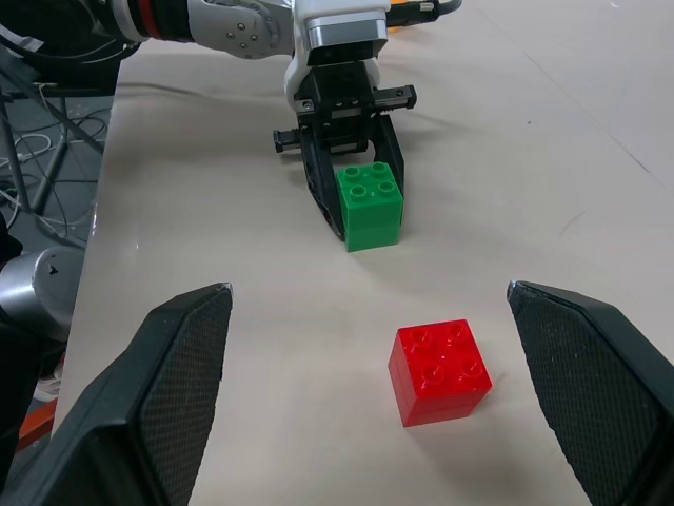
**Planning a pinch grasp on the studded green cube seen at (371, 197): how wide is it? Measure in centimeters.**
3.3

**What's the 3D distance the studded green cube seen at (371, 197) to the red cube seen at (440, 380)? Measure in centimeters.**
10.4

